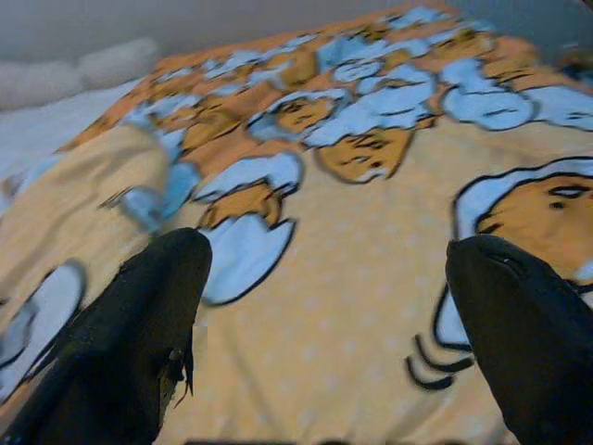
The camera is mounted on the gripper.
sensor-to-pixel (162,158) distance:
50.1 centimetres.
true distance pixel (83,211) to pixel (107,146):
11.4 centimetres.
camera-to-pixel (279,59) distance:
95.4 centimetres.
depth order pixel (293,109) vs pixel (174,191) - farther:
Pixel (293,109).
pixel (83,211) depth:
42.1 centimetres.
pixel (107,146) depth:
49.2 centimetres.
